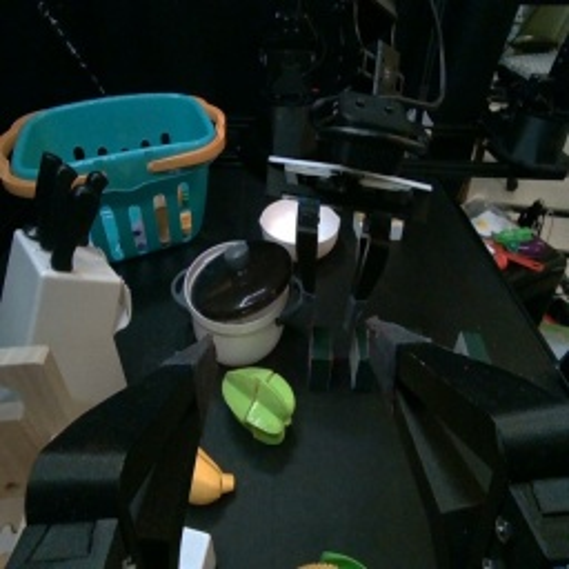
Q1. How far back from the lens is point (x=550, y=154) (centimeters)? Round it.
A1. 69 cm

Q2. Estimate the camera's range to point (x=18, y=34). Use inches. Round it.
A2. 24 in

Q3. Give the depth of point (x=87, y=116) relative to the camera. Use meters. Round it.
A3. 0.53 m

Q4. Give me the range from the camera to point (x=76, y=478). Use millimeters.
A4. 69 mm

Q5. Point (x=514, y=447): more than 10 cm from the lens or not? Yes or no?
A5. no

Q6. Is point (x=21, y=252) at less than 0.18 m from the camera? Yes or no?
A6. no

